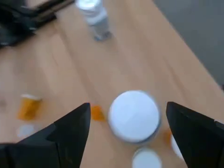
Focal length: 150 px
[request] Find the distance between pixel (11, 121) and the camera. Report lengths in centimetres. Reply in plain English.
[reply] The range from the camera to pixel (11, 121) is 44.9 cm.
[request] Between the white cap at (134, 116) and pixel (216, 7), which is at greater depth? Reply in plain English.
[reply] Ranking the white cap at (134, 116) and pixel (216, 7) by depth, the farther comes out as pixel (216, 7).
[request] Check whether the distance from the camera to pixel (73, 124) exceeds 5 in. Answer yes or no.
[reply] no
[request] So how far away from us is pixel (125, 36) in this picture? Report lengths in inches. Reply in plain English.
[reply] The range from the camera to pixel (125, 36) is 11.8 in.
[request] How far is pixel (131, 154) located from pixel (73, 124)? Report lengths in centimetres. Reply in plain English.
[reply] Going straight from pixel (131, 154) to pixel (73, 124) covers 34.1 cm.
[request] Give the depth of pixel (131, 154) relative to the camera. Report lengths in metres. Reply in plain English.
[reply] Pixel (131, 154) sits 0.368 m from the camera.
